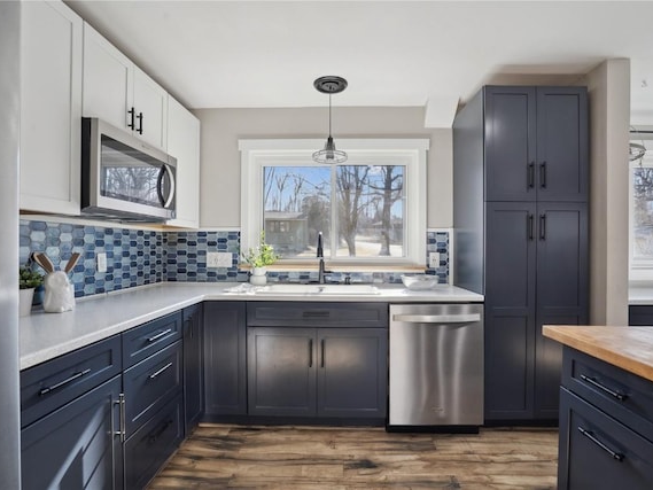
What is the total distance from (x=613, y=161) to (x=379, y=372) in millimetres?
1962

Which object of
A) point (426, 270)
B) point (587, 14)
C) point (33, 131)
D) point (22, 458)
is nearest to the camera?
point (22, 458)

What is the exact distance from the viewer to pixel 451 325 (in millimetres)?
2375

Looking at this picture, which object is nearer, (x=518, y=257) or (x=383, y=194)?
(x=518, y=257)

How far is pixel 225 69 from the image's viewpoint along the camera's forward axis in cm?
246

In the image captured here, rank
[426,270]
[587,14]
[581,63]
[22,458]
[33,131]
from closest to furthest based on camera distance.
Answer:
[22,458] → [33,131] → [587,14] → [581,63] → [426,270]

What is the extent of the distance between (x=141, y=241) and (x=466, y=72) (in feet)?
8.45

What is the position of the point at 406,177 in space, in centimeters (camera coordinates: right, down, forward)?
(68, -57, 316)

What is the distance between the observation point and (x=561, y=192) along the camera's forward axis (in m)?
2.41

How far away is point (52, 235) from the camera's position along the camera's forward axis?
199 cm

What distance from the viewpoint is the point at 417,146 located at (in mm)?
3032

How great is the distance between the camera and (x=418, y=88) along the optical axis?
272 cm

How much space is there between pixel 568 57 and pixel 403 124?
3.86 feet

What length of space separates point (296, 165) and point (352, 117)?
611 mm

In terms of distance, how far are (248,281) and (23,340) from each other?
1.92 meters

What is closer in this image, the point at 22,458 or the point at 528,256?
the point at 22,458

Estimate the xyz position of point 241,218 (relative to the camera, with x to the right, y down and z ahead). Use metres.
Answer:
(-0.70, -0.22, 3.15)

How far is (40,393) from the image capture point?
1168mm

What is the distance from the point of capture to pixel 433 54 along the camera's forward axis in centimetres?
223

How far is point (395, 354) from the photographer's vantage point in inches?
94.0

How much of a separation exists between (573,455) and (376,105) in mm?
2572

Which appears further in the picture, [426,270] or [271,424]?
[426,270]

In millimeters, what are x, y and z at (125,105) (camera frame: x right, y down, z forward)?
(-1069, -747, 2056)
